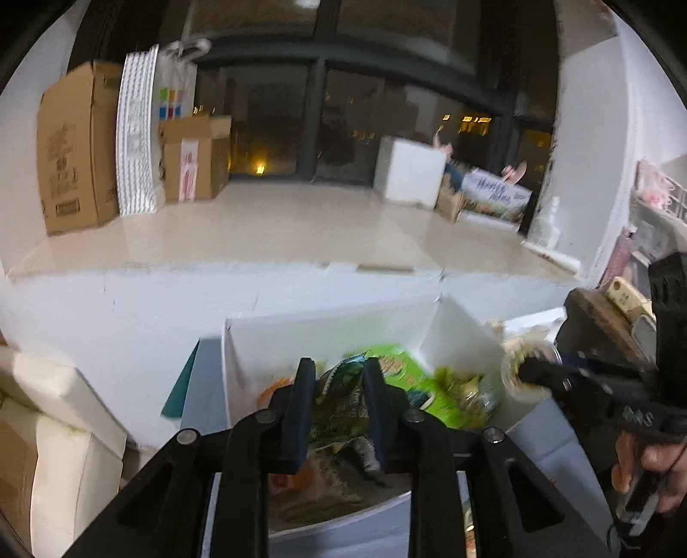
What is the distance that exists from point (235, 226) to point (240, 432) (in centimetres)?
42.2

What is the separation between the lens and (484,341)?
0.941 feet

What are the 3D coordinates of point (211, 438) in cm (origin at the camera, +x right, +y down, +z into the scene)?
(-4.3, 4.8, 7.3)

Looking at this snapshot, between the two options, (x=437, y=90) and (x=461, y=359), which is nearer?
(x=461, y=359)

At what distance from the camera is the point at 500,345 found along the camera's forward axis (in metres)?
0.264

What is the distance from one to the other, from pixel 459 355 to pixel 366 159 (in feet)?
2.344

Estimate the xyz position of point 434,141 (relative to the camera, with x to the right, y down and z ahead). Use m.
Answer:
(0.312, -0.507, 0.714)

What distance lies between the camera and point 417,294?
1.319 ft

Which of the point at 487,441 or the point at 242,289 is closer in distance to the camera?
the point at 487,441

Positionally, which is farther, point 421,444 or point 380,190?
point 380,190

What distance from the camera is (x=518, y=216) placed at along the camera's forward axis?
27.54 inches

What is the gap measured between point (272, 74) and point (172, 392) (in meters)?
0.886

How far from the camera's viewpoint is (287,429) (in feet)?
0.254

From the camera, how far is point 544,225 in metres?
0.604

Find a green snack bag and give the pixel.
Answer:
(339, 412)

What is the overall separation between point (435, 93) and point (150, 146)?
0.876 metres

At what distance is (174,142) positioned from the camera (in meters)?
0.440

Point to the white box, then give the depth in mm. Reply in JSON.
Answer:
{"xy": [326, 320], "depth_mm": 294}

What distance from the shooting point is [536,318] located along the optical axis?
0.999 ft
